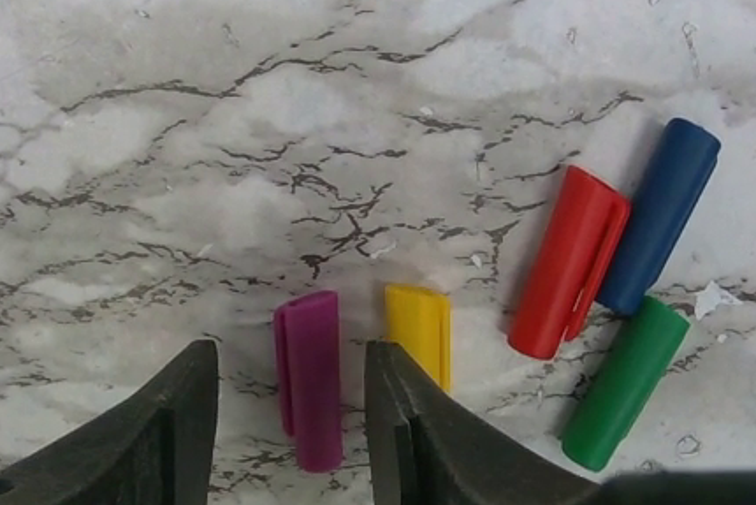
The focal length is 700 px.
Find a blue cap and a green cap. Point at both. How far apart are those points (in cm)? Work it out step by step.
Blue cap: at (684, 159), depth ≈ 14.1 cm
Green cap: at (646, 343), depth ≈ 15.2 cm
Offset across the image ≈ 3.9 cm
Depth offset = 15.2 − 14.1 = 1.1 cm
Straight-line distance = √(offset across the image² + depth offset²) = √(3.9² + 1.1²) = 4.1 cm
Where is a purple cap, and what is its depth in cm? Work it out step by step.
Pixel: (306, 322)
Opposite edges: (278, 383), (340, 381)
Span in pixels = √((340 − 278)² + (383 − 381)²) = 62 px
Actual span ≈ 1.4 cm
Depth = focal length × actual span ÷ span in pixels = 700 × 1.4 ÷ 62 = 15.8 cm
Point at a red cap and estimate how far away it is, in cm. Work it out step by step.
Pixel: (591, 212)
Opposite edges: (537, 358), (602, 181)
Span in pixels = √((602 − 537)² + (358 − 181)²) = 189 px
Actual span ≈ 4.0 cm
Depth = focal length × actual span ÷ span in pixels = 700 × 4.0 ÷ 189 = 14.8 cm
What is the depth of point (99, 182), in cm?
15.1
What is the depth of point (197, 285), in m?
0.157
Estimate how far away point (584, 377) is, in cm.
16.4
